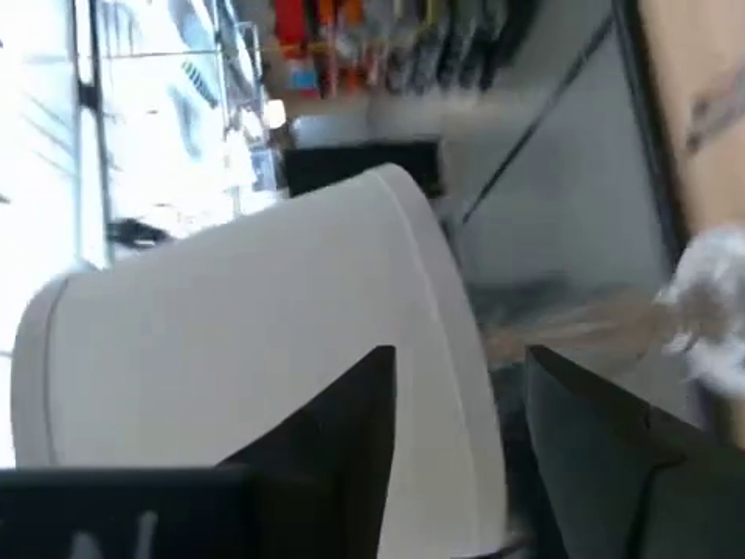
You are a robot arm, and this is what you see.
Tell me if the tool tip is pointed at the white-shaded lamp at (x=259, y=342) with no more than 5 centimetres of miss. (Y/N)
N
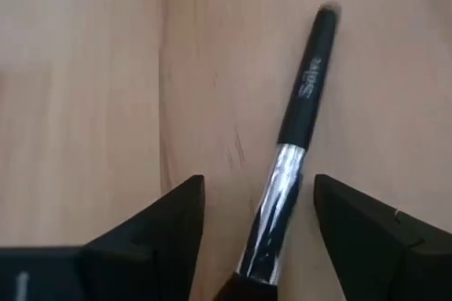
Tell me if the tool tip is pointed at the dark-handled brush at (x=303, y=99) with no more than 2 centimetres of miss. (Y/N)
N
